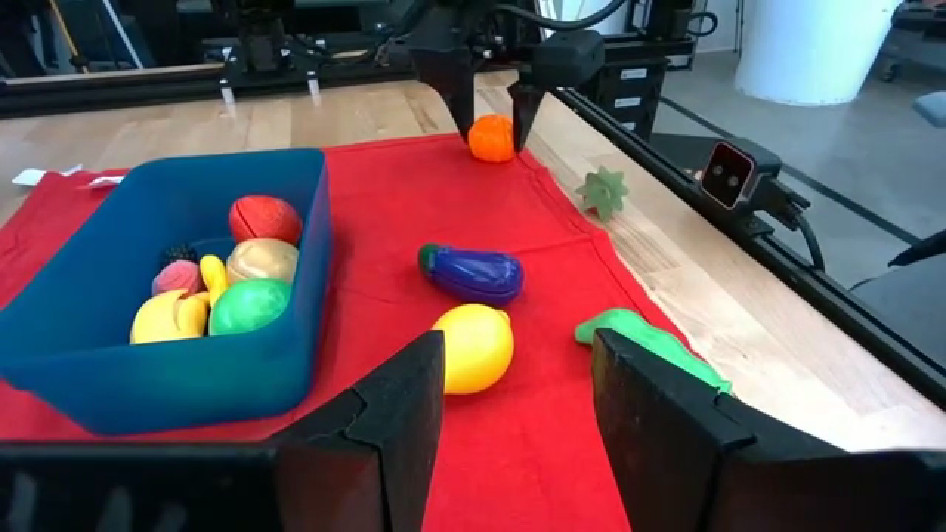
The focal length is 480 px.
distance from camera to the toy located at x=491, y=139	0.45 m
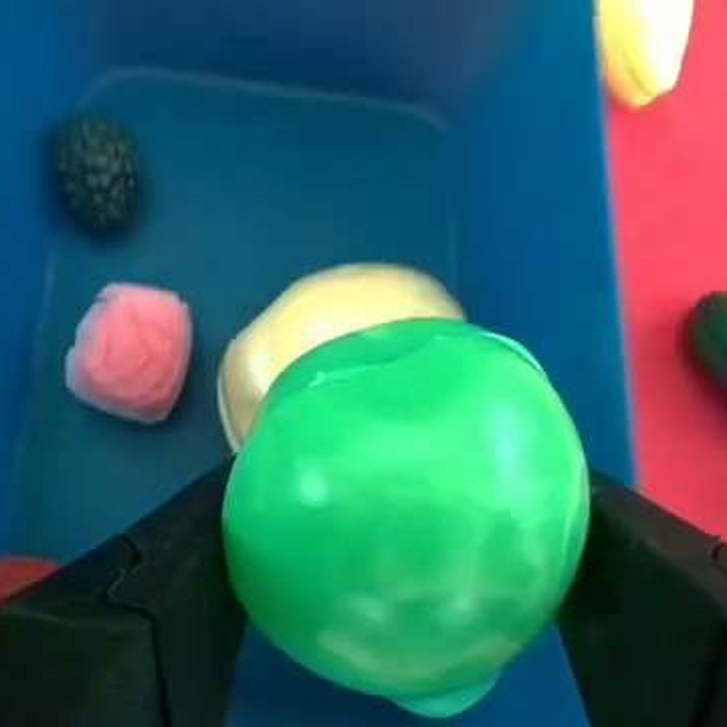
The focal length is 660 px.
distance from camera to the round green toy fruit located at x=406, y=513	0.07 m
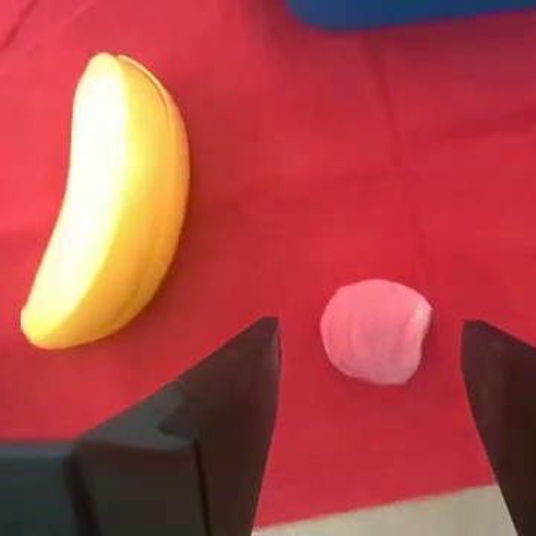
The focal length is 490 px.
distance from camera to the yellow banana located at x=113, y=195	0.13 m
